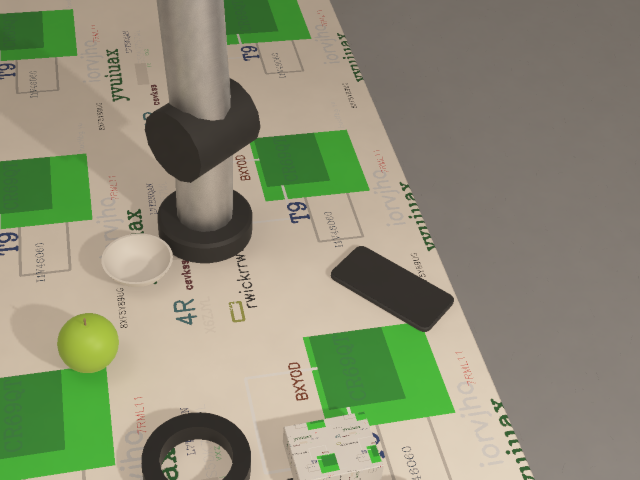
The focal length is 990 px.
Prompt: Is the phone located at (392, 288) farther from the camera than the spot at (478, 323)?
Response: no

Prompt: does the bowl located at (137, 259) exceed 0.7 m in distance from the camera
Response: yes

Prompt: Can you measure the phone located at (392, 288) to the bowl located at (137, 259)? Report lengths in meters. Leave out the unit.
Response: 0.32

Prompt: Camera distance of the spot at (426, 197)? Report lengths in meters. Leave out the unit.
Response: 2.39

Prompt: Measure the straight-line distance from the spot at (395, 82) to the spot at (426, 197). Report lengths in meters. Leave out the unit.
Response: 0.47

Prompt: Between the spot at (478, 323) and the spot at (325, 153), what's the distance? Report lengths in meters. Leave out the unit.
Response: 0.82

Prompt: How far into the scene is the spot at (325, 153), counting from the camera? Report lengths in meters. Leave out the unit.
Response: 1.43

